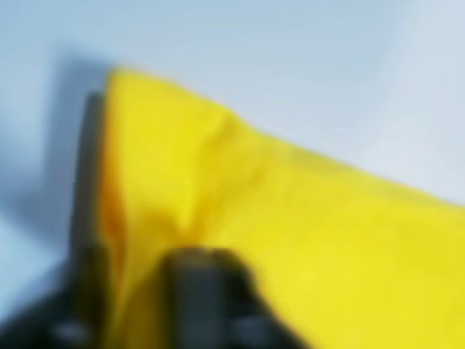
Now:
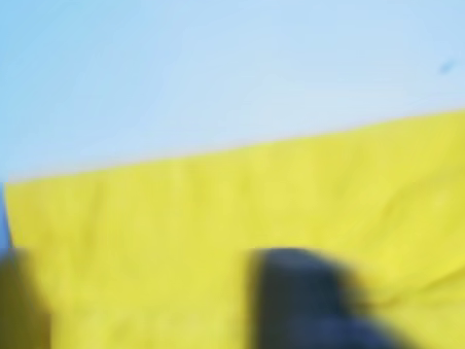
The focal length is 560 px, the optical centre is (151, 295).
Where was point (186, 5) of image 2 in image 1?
out of view
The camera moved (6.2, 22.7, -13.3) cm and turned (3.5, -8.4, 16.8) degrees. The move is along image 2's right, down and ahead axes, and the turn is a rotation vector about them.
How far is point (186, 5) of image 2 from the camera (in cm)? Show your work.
In image 1: out of view, so can't triangulate
Estimated depth ≈ 24.1 cm
